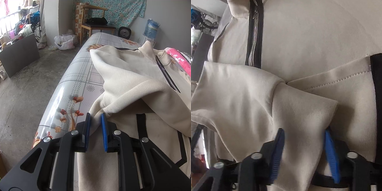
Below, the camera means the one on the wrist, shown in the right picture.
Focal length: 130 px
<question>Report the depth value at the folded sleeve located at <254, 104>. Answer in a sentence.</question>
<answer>The range from the camera to the folded sleeve located at <254, 104> is 17.9 cm.</answer>
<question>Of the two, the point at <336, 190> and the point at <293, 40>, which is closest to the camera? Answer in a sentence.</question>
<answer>In the depth comparison of the point at <336, 190> and the point at <293, 40>, the closer one is the point at <336, 190>.</answer>
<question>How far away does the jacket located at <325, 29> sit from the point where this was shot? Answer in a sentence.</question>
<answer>From the viewpoint of this photo, the jacket located at <325, 29> is 13.2 cm away.</answer>
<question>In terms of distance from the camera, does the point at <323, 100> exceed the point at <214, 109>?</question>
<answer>no</answer>
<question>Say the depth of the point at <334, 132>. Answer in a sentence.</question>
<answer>From the viewpoint of this photo, the point at <334, 132> is 11.1 cm away.</answer>
